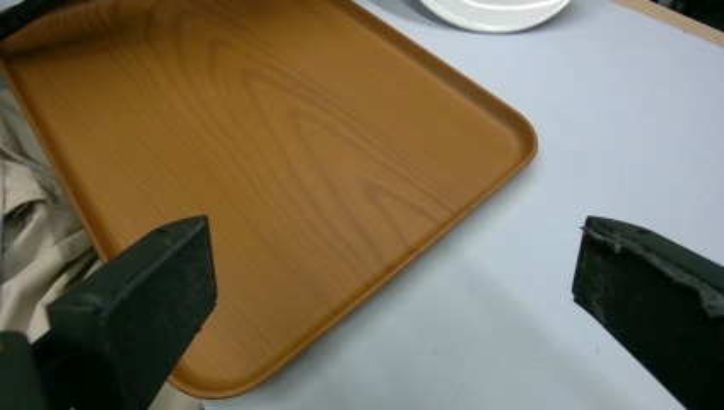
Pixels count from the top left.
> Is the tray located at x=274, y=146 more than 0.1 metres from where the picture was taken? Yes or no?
yes
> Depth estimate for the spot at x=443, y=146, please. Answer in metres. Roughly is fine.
The spot at x=443, y=146 sits about 0.26 metres away.
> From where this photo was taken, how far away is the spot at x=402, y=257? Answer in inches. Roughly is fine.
8 inches or so.
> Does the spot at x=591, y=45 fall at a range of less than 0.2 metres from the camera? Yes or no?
no
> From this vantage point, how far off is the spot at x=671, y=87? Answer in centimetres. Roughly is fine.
It's roughly 31 centimetres from the lens.
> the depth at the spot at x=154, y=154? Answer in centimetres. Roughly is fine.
24 centimetres from the camera.
